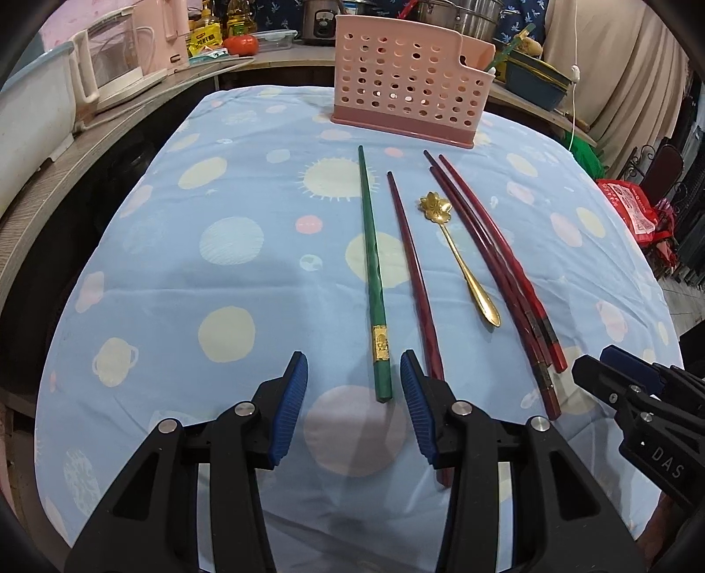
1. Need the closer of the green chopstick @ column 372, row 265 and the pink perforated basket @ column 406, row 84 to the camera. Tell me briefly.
The closer one is the green chopstick.
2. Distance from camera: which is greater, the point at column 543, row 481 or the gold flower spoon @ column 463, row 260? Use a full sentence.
The gold flower spoon @ column 463, row 260 is the more distant one.
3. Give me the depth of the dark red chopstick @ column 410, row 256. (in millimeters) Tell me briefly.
That's 178 mm.
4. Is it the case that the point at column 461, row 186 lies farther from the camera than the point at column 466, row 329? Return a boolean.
True
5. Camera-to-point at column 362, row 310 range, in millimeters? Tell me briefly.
155 mm from the camera.
